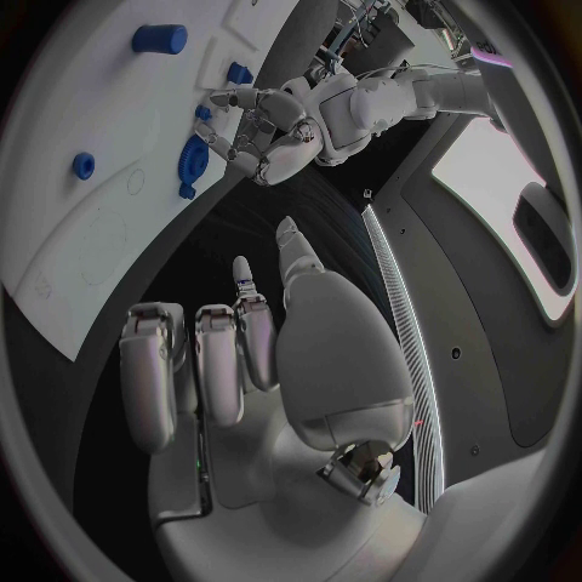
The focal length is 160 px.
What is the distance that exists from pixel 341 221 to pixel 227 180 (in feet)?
6.132

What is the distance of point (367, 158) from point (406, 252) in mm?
1573

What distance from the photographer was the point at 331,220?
1.807 m

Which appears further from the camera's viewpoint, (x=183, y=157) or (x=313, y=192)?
(x=313, y=192)

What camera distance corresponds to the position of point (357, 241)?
195.0cm

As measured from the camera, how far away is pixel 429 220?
140.2cm

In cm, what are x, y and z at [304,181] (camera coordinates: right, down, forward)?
(24.8, -116.0, 197.8)

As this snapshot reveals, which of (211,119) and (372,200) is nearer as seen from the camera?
(211,119)

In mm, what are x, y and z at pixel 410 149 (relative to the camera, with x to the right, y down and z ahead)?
(2168, -1974, 1963)

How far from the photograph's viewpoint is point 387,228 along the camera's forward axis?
2083 mm

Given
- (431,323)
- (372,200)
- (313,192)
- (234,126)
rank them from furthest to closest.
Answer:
(372,200), (313,192), (431,323), (234,126)

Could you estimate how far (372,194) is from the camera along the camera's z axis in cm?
258.7

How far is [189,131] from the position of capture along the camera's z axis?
14.5 centimetres

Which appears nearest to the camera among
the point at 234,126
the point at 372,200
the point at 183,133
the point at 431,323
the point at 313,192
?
the point at 183,133

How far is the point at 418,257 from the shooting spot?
144.0cm

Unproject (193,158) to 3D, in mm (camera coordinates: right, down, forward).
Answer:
(-121, -139, 167)

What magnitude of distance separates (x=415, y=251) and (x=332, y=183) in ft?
5.612

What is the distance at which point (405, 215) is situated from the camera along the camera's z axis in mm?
1804

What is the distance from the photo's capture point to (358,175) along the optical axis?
243.1 centimetres

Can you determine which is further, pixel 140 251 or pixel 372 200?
pixel 372 200

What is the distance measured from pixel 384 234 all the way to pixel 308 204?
4.253 feet

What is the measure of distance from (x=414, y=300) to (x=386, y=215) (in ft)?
4.477

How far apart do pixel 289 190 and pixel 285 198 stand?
0.602 feet
